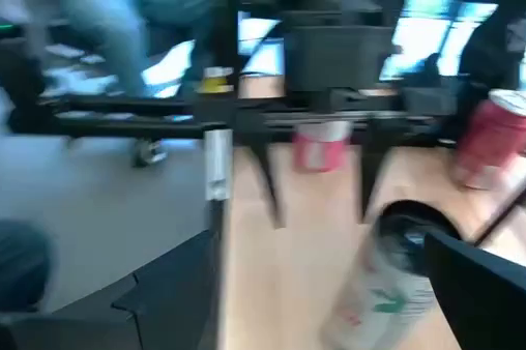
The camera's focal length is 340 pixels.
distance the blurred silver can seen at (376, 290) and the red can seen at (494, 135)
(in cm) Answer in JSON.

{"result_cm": 29.4}

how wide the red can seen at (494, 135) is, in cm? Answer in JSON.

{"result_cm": 6.9}

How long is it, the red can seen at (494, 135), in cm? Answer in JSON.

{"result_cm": 12.5}

